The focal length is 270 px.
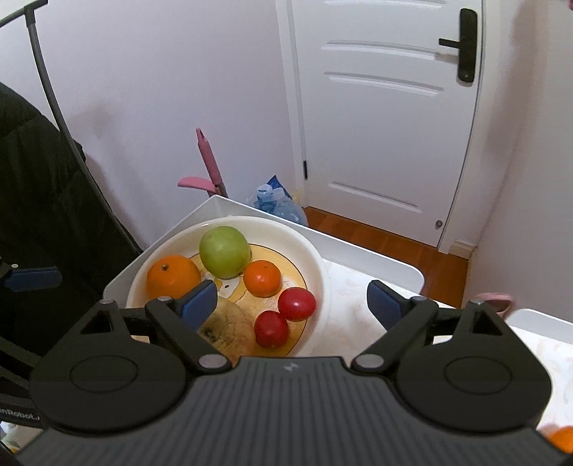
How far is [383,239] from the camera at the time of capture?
1.32 m

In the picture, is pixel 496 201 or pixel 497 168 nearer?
pixel 497 168

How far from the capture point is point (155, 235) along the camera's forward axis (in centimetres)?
79.6

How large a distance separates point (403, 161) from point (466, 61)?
524mm

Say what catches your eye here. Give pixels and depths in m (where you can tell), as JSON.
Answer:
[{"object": "apple", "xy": [224, 251], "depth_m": 0.253}, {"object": "blue water bottle", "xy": [278, 204]}]

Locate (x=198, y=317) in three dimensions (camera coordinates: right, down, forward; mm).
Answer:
(-40, 42, 107)

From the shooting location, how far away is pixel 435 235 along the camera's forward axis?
1182 millimetres

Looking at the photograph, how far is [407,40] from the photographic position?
725 millimetres

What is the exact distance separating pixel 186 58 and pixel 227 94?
230 millimetres

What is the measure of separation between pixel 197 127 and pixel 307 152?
0.64 meters

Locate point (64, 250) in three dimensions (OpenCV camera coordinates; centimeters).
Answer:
(-44.5, 5.6, 38.4)

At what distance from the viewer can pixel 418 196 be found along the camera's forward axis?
111.3cm

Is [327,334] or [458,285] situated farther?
[458,285]

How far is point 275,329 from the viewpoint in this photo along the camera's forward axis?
20.5 centimetres

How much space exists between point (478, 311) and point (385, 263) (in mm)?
172

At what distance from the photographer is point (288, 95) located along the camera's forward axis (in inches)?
45.07

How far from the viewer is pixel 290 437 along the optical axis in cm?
3.5

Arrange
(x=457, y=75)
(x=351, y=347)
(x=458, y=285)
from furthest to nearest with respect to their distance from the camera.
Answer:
(x=458, y=285)
(x=457, y=75)
(x=351, y=347)
